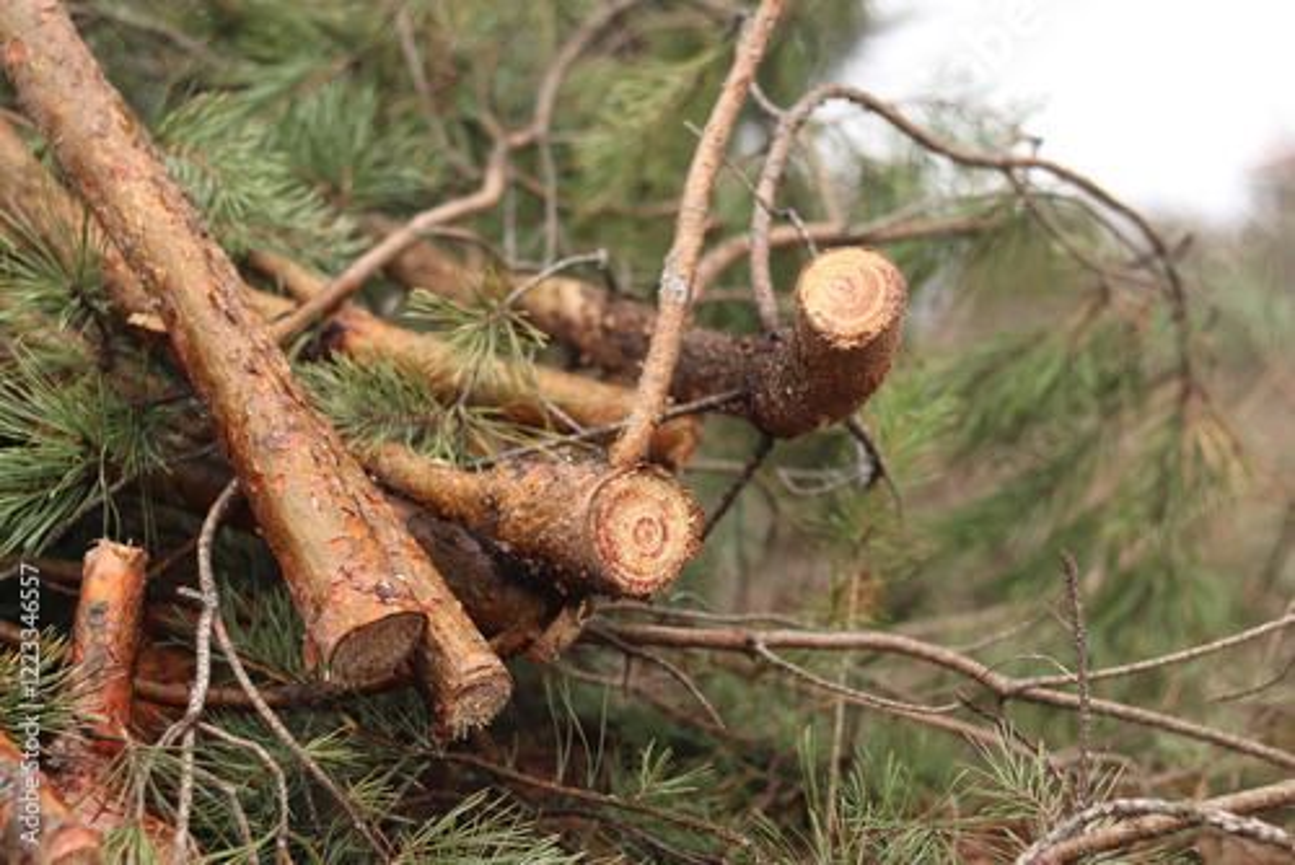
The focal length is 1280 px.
Find the true width of the thin twig near (609,428). No need to be exact. Answer in a sentence. I'd say 4 mm.
How far is the pine branch near (483,387) to the thin twig near (609,428)? No need to be exact. Answer in a sentence. They're about 124 mm apart.
Check the length of the slender bare stick near (1083,682). No need to be exact. Tell me briefly. Roughly 109 mm at its longest.
